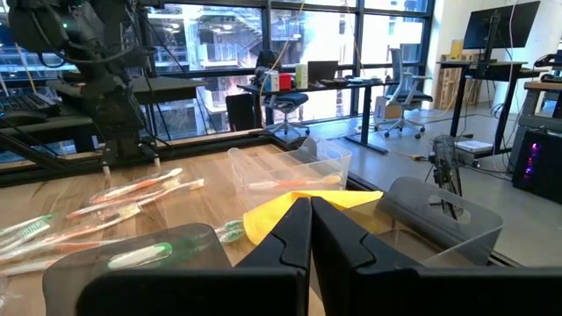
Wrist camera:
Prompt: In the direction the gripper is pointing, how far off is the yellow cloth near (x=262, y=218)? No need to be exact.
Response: 24 centimetres

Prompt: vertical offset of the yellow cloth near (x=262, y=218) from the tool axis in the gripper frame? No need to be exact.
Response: down: 16 centimetres

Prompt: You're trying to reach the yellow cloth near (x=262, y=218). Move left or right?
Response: left

